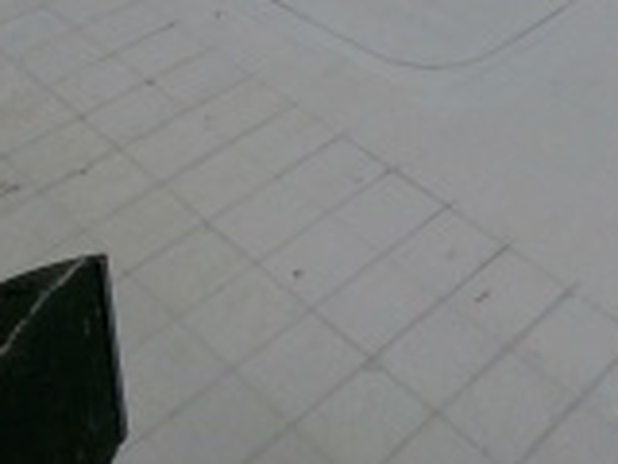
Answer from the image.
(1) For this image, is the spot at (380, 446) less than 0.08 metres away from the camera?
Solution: Nope.
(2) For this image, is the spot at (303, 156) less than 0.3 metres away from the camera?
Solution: Yep.
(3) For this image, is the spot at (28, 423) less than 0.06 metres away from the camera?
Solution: Nope.
